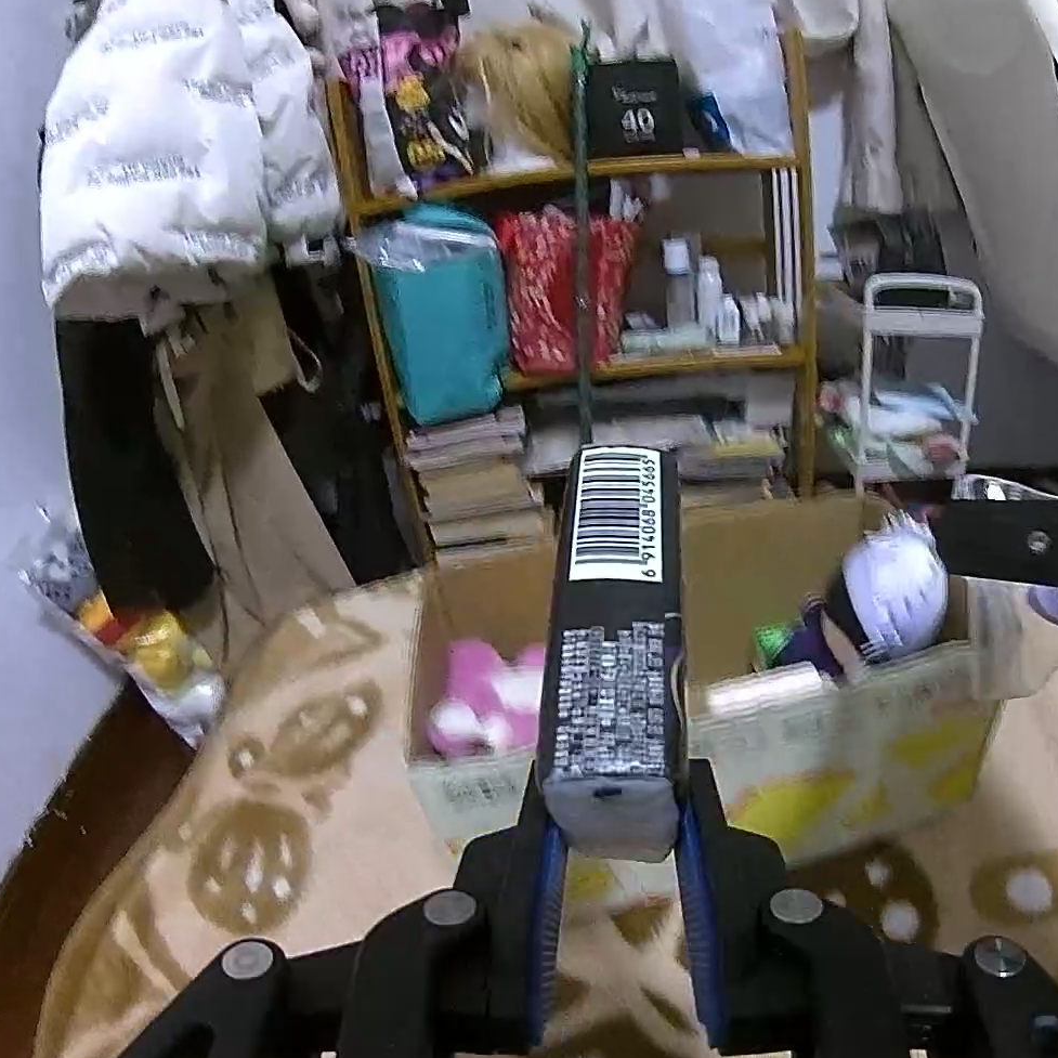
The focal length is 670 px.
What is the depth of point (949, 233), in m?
1.013
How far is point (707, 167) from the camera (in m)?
0.840
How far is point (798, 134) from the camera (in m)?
0.784
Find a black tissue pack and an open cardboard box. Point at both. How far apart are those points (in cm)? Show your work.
Black tissue pack: at (617, 651), depth ≈ 9.4 cm
Open cardboard box: at (859, 738), depth ≈ 24.1 cm
Offset across the image ≈ 10.1 cm
Depth offset = 24.1 - 9.4 = 14.7 cm
Straight-line distance = √(offset across the image² + depth offset²) = √(10.1² + 14.7²) = 17.8 cm
